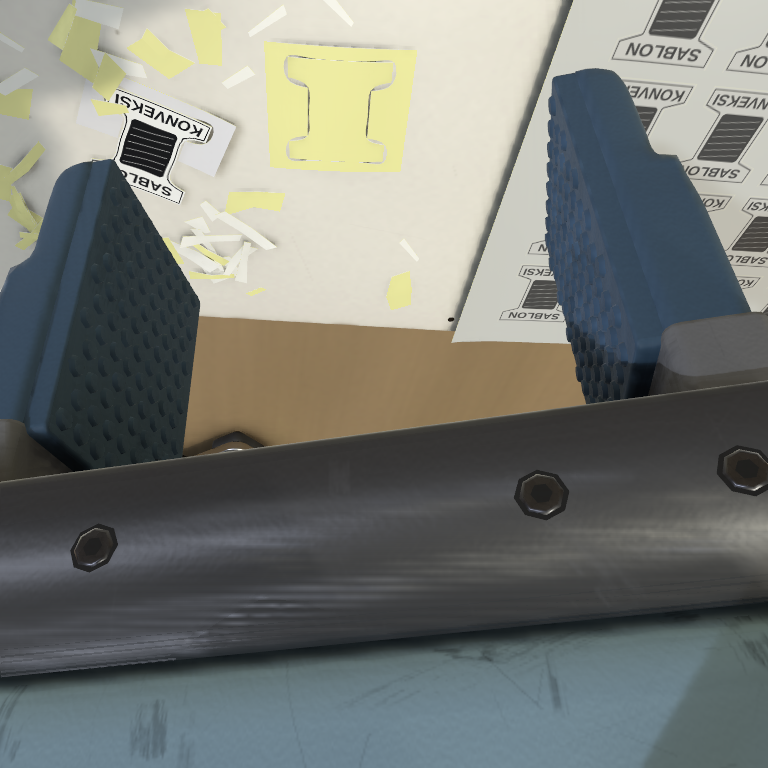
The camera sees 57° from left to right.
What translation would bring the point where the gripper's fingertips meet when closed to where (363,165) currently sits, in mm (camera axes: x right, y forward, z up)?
(-3, 205, 71)

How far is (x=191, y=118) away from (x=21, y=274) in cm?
23.0

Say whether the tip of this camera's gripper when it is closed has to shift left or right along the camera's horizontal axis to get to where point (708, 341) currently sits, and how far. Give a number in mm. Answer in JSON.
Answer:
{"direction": "right", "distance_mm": 41}

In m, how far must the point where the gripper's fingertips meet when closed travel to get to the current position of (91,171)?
0.043

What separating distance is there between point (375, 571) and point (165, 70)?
0.927 feet

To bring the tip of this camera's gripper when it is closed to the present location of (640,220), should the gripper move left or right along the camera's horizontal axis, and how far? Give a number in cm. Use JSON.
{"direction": "right", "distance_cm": 3.8}

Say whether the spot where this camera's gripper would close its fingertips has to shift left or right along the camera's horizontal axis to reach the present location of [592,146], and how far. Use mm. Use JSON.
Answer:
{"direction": "right", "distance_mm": 35}

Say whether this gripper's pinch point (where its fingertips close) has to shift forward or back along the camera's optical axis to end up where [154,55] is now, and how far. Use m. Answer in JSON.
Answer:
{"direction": "forward", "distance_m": 0.155}

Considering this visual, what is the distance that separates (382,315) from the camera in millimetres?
428

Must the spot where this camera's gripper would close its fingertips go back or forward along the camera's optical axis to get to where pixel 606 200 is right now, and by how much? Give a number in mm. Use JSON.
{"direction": "back", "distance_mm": 36}

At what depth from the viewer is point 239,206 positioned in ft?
1.148

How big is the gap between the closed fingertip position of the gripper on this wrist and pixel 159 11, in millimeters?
196

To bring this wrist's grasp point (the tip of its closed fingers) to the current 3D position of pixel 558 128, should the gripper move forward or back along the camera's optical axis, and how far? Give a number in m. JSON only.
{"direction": "back", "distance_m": 0.020}

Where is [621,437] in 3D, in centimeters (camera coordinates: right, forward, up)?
(2.2, 6.5, -0.5)

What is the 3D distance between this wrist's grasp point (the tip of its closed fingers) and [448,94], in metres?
0.204

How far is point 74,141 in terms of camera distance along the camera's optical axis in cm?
31.4

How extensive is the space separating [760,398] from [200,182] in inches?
12.38

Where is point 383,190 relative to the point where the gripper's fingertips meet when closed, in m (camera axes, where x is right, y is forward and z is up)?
(0.006, 0.220, 0.063)

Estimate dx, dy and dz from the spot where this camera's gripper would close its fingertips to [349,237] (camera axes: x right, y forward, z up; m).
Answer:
(-0.012, 0.245, 0.045)

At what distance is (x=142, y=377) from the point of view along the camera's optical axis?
0.113 metres
